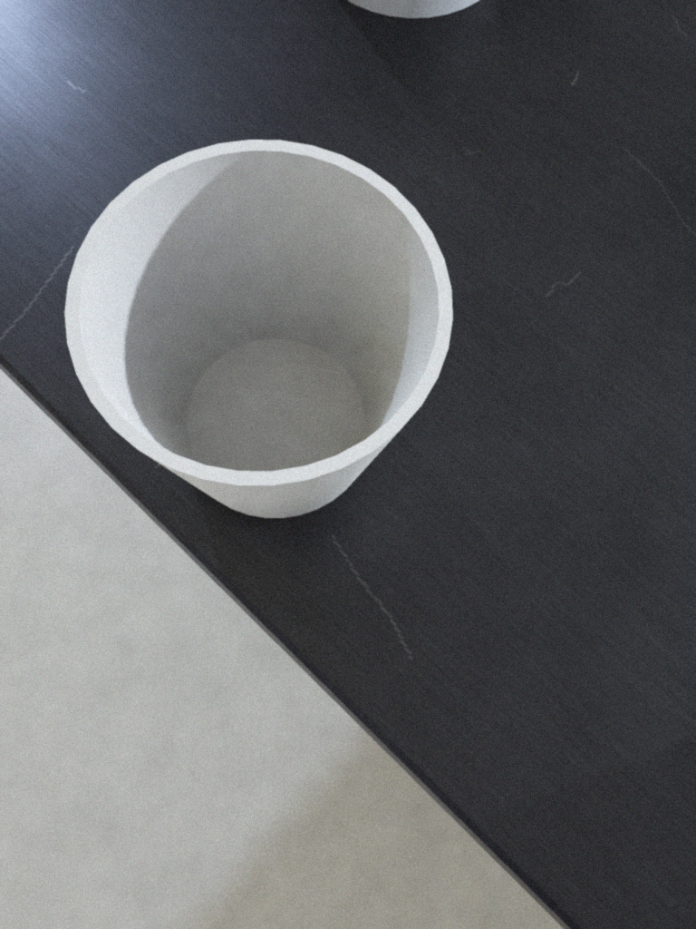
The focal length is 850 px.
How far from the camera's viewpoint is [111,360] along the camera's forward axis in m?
0.20

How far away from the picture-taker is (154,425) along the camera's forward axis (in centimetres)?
21.3

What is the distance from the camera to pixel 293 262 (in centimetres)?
22.9

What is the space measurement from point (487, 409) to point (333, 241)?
7.4 cm

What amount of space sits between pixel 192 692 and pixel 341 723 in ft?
0.61

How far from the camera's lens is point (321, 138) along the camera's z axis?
0.946ft

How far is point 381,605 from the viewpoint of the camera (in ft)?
0.79

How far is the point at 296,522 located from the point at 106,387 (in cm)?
8.1

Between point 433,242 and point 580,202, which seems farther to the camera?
point 580,202

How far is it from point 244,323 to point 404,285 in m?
0.06

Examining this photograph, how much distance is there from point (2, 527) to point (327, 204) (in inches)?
39.52

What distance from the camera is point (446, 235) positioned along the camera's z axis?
278mm

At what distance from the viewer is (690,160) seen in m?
0.29

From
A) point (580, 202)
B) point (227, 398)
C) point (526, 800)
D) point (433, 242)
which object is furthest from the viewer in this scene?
point (580, 202)

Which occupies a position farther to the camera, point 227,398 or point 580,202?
point 580,202

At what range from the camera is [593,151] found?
0.954 ft

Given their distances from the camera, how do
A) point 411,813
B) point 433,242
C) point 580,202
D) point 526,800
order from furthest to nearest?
1. point 411,813
2. point 580,202
3. point 526,800
4. point 433,242

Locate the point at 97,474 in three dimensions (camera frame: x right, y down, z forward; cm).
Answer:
(-33.1, 1.4, 112.4)

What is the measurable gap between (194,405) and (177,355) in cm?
2.0

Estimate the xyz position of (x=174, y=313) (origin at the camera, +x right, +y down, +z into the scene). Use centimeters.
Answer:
(-4.6, -4.0, 22.8)

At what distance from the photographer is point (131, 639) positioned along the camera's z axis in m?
1.06

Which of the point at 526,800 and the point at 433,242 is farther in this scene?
the point at 526,800

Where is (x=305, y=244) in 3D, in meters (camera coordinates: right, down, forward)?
(-0.011, -0.057, 0.222)
